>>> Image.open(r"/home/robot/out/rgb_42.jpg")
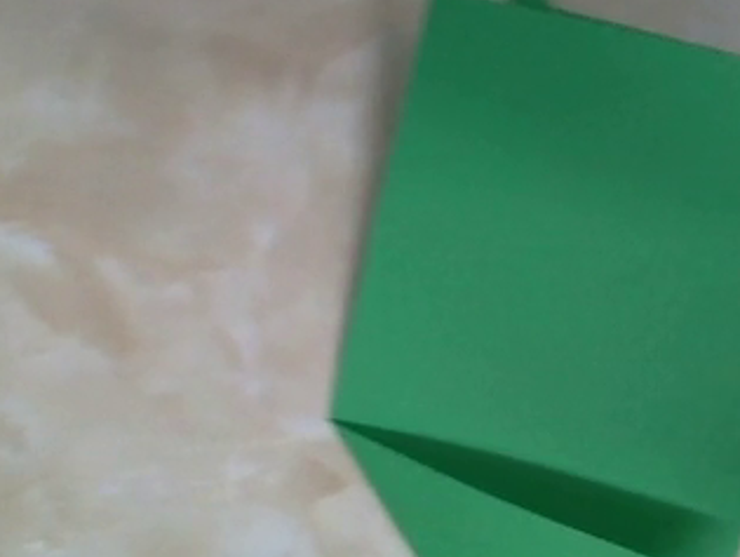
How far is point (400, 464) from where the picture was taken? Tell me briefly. It's about 205 mm away.
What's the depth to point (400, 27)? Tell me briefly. Close to 204 mm.
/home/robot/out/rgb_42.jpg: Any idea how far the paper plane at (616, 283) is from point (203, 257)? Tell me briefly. Roughly 88 mm.
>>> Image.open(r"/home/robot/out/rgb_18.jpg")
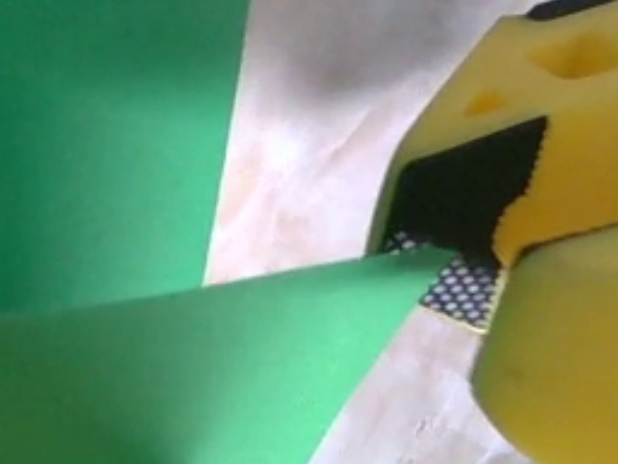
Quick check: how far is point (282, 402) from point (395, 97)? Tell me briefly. Approximately 81 mm.
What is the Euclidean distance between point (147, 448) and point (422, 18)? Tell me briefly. approx 101 mm
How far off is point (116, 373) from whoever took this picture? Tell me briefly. Around 83 mm.
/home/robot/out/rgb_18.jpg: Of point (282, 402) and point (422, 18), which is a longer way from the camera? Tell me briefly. It's point (422, 18).
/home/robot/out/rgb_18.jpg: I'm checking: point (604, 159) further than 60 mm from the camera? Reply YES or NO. YES
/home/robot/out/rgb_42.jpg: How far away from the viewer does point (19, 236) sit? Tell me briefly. Looks like 191 mm.
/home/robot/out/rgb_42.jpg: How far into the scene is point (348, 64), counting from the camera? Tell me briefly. Looks like 203 mm.
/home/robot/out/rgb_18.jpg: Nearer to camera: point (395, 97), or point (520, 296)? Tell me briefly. Looks like point (520, 296).
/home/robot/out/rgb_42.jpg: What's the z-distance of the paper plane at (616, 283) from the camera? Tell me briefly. It's roughly 194 mm from the lens.
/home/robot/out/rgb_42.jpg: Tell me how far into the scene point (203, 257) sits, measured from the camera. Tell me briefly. It's roughly 199 mm from the lens.
